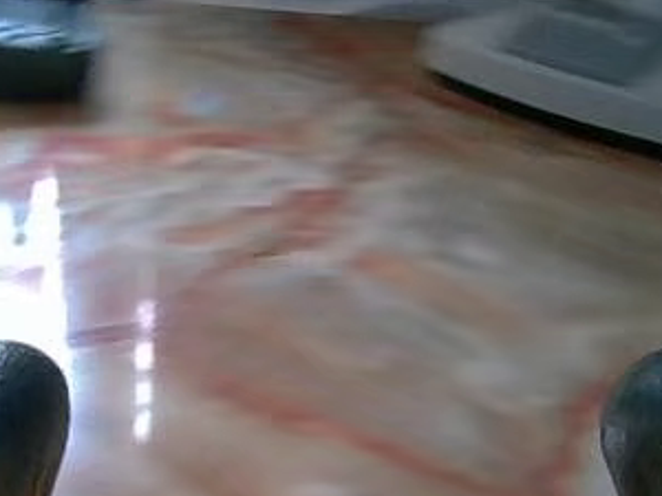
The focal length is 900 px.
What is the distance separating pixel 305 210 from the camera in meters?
0.423

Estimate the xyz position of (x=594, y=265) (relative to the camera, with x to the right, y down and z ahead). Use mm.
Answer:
(120, 9, 419)

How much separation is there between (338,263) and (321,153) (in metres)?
0.123

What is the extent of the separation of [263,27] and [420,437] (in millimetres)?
550

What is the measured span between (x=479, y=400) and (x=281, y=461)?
0.266 feet

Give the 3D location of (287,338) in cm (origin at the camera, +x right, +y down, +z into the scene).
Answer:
(-1.6, 3.3, 32.4)

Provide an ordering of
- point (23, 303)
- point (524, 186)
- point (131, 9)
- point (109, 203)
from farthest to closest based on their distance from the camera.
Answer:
1. point (131, 9)
2. point (524, 186)
3. point (109, 203)
4. point (23, 303)

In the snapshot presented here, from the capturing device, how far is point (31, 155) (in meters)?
0.433

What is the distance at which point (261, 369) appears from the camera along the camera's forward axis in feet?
0.998

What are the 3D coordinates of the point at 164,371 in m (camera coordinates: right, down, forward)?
(-0.056, 0.041, 0.294)

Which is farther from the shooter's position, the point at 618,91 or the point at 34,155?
the point at 618,91

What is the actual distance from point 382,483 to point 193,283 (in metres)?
0.125

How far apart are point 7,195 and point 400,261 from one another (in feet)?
0.575

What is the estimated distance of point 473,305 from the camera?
1.207 feet

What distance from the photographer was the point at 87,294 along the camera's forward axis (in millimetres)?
329

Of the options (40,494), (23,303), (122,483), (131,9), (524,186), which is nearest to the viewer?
(40,494)

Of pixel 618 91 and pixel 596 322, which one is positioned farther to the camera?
pixel 618 91

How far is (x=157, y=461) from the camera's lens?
0.833ft

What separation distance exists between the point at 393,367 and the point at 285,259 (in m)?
0.081

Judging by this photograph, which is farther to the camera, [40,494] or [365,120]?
[365,120]

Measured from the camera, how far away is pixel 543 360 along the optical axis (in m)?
0.340

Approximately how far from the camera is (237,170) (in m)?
0.453

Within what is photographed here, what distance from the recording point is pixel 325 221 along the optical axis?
0.416 m
